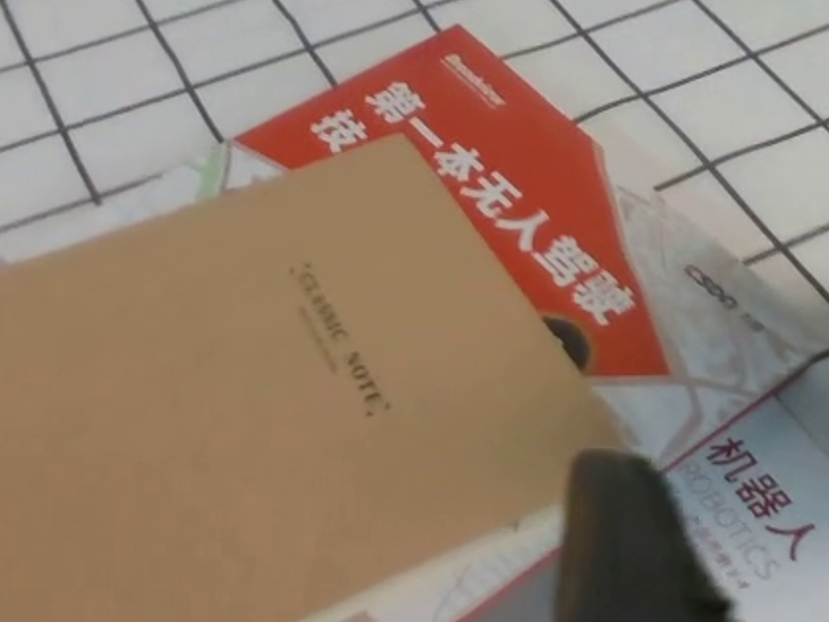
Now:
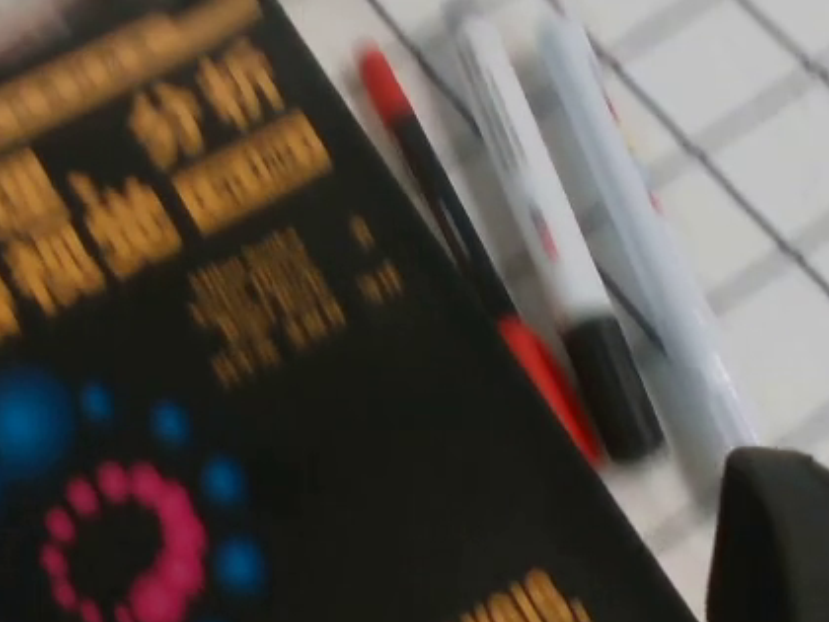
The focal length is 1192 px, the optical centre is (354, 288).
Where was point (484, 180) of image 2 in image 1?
out of view
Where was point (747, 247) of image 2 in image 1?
out of view
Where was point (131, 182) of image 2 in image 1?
out of view
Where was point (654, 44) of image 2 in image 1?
out of view
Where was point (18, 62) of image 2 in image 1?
out of view
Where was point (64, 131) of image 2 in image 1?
out of view
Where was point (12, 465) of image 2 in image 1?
out of view
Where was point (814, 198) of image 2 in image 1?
out of view
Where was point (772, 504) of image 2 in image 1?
on the gripper
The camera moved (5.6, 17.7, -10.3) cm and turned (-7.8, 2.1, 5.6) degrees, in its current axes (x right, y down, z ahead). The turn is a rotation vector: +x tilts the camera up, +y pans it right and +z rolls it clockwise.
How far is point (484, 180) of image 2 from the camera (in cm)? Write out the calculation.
Match in image 1: out of view, so can't triangulate
Estimated depth ≈ 34.5 cm
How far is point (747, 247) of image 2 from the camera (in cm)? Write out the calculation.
Match in image 1: out of view, so can't triangulate
Estimated depth ≈ 33.5 cm
